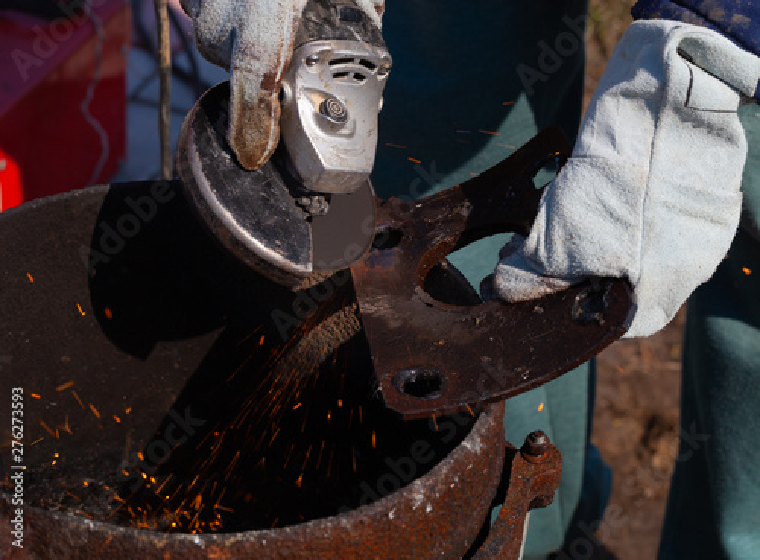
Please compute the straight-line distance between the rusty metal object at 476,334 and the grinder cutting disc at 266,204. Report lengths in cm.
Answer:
14.3 centimeters
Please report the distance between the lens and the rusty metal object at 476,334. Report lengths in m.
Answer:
0.780 meters
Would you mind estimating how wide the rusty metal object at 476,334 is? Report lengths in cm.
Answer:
17.9 centimeters
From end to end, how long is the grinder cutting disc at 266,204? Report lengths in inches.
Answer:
4.7 inches
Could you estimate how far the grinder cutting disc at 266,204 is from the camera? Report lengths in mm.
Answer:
768 millimeters
